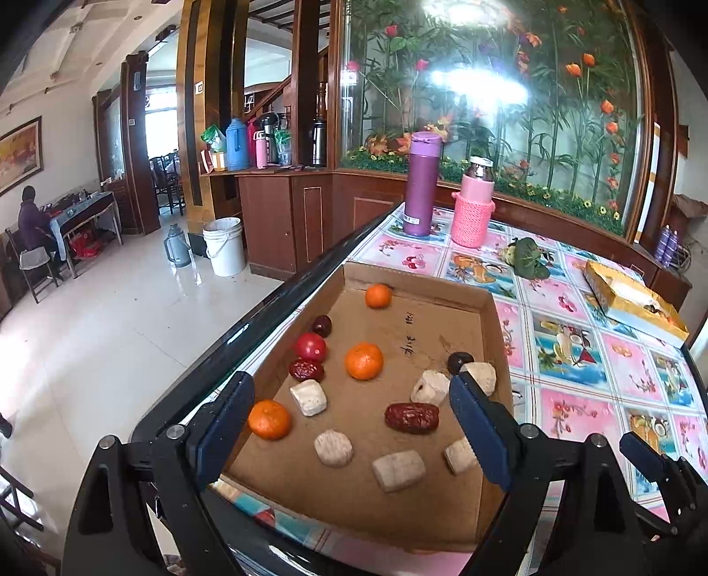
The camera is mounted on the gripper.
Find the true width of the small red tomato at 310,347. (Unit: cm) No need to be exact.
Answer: 3 cm
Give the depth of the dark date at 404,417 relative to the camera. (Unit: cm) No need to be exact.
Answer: 20 cm
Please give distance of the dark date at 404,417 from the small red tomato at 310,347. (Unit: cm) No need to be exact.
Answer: 11 cm
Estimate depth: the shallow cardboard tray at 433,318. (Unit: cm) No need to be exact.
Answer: 33 cm
